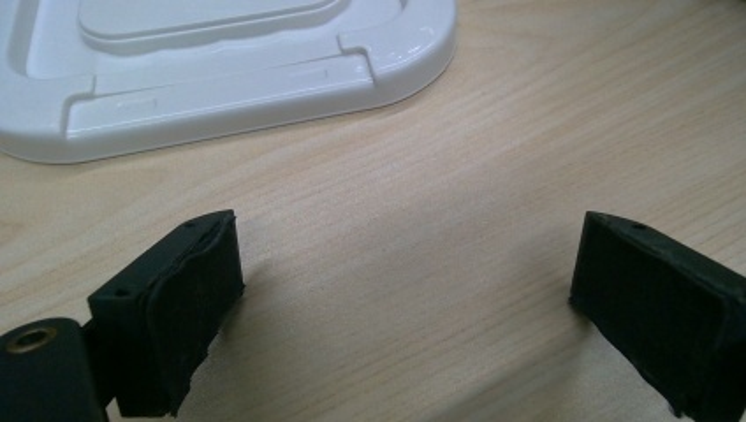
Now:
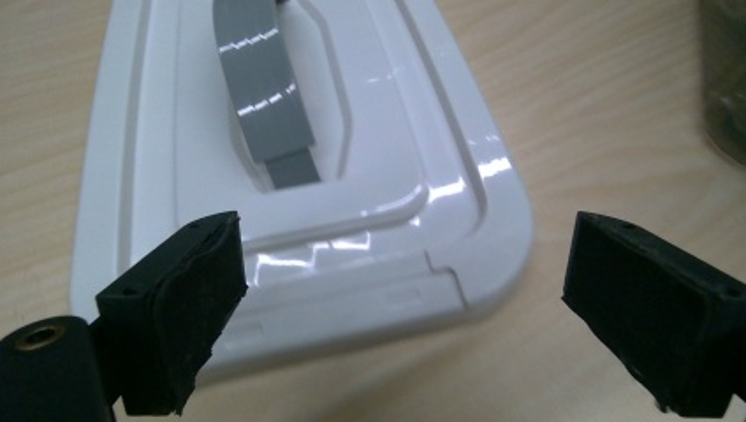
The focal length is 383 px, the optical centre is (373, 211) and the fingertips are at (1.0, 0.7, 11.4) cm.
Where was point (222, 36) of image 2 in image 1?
out of view
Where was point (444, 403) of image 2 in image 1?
[349, 177]
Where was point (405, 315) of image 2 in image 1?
[310, 90]
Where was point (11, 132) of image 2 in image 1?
out of view
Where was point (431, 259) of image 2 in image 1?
[343, 42]
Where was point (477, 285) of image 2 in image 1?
[388, 61]
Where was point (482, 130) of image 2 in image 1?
out of view
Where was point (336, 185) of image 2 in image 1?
out of view
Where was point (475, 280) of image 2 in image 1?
[387, 56]
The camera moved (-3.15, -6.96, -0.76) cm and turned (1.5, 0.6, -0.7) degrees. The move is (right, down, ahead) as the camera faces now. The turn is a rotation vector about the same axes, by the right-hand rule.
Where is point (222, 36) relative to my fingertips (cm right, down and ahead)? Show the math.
In image 1: out of view, so can't triangulate
Depth by eye ≈ 13.7 cm
Right of the camera = (x − centre x) × depth / focal length = (222 − 373) × 13.7 / 383 = -5.4 cm
Down from the camera = (y − centre y) × depth / focal length = (36 − 211) × 13.7 / 383 = -6.3 cm
Offset = (right, down, depth) − fingertips = (-5.4, -6.3, 13.7) − (1.0, 0.7, 11.4) = (-6.4, -7.0, 2.3) cm
If I closed now, would that point be between the fingertips? no
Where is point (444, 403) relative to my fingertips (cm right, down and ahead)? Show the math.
In image 1: (349, 177)
Lens distortion: small
With the camera's turn undone = (349, 177) rotated by (-1.5, -0.6, 0.7) degrees = (345, 187)
Shift in y = 187 − 403 = -216 px
Pixels from centre = 187 − 211 = -24 px
Depth = (focal length × move down − pixels from centre × move ahead) / shift = (383 × (-6.96) − (-24) × (-0.76)) / (-216) = (-2665.68 − 18.24) / (-216) = -2683.92 / (-216) = 12.4 cm
Right of the camera = (x − centre x) × depth / focal length = (444 − 373) × 12.4 / 383 = 2.3 cm
Down from the camera = (y − centre y) × depth / focal length = (403 − 211) × 12.4 / 383 = 6.2 cm
Offset = (right, down, depth) − fingertips = (2.3, 6.2, 12.4) − (1.0, 0.7, 11.4) = (1.3, 5.5, 1.0) cm
If I closed now, would that point be between the fingertips? no
